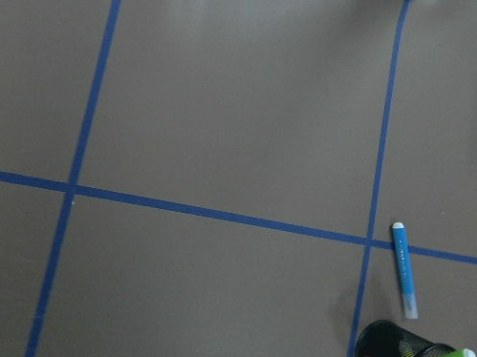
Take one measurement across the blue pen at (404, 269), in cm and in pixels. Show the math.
Physical size ~ 13.8 cm
Edges: (398, 222), (412, 318)
Size in the image = sqrt((412 - 398)**2 + (318 - 222)**2) = 97 px
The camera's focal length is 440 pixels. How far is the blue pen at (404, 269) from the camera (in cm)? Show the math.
Distance = focal length * physical size / size in the image = 440 * 13.8 / 97 = 62.6 cm
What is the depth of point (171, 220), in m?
0.519
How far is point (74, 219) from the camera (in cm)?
48.4
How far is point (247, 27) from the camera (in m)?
0.563
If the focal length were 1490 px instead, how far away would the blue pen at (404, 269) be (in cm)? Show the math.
Distance = focal length * physical size / size in the image = 1490 * 13.8 / 97 = 212.0 cm
